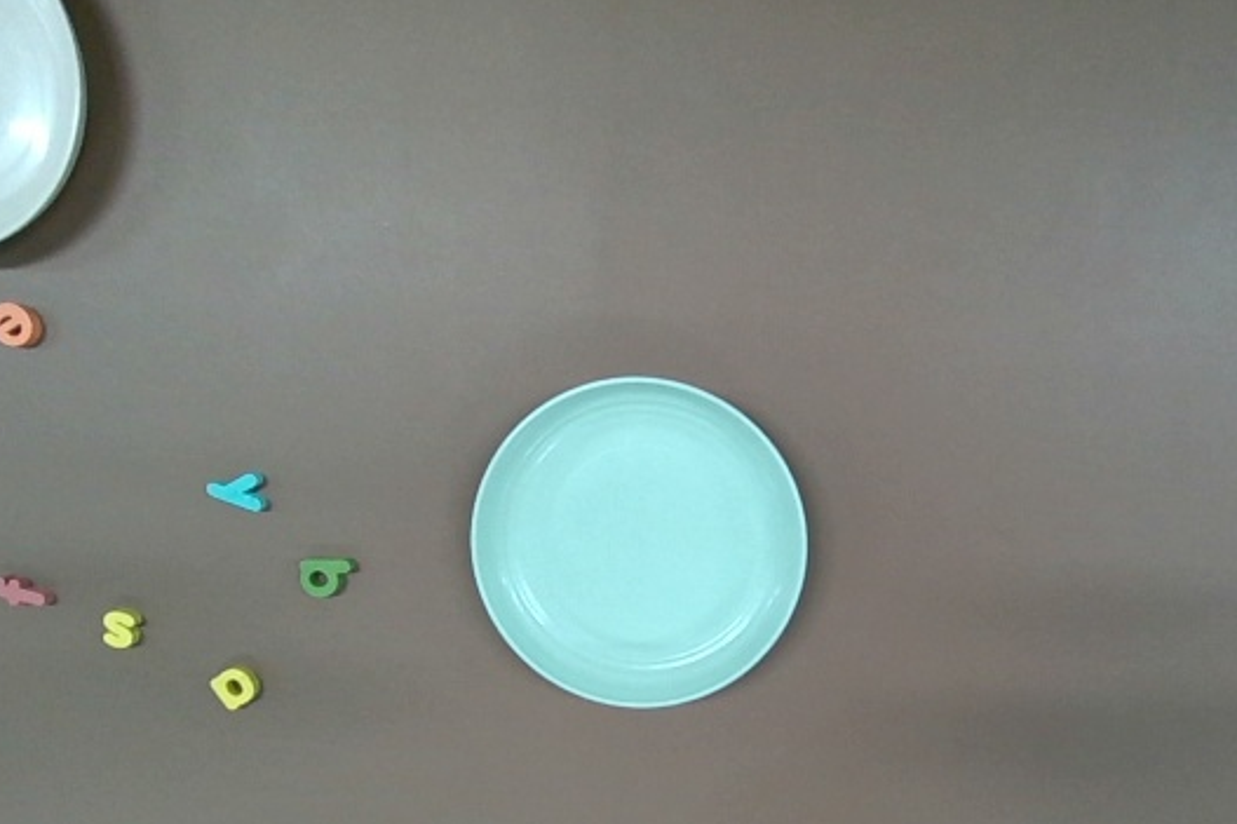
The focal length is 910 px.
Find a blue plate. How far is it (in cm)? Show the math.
Location: (637, 510)
Edges: (472, 543), (806, 543)
Size in pixels = 806 - 472 = 334 px
True size ≈ 19.7 cm
Depth = focal length * true size / size in pixels = 910 * 19.7 / 334 = 53.7 cm
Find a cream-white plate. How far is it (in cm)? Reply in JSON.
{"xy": [22, 59], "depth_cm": 51.4}
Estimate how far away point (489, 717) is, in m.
0.586
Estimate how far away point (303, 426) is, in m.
0.554
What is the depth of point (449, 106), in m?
0.515
